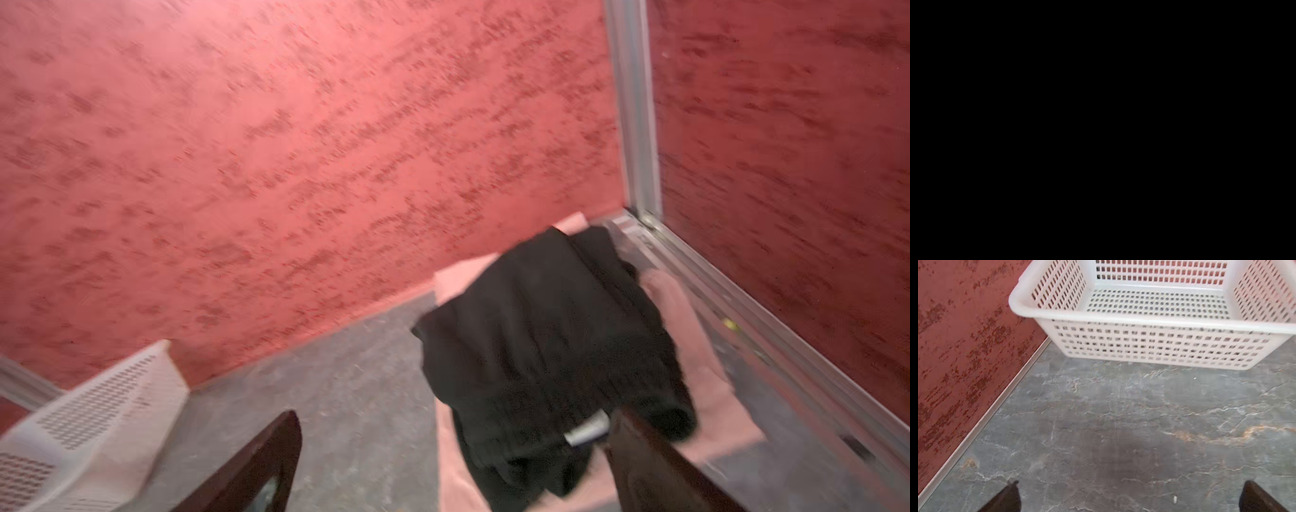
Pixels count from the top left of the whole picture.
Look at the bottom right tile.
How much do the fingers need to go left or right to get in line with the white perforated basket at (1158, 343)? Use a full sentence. The lateral offset of the white perforated basket at (1158, 343) from the gripper fingertips is 1.5 in to the right.
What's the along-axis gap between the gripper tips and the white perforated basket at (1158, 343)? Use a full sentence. Ignoring sideways offset, the white perforated basket at (1158, 343) is ahead of the fingertips along the gripper's axis by 7.7 in.
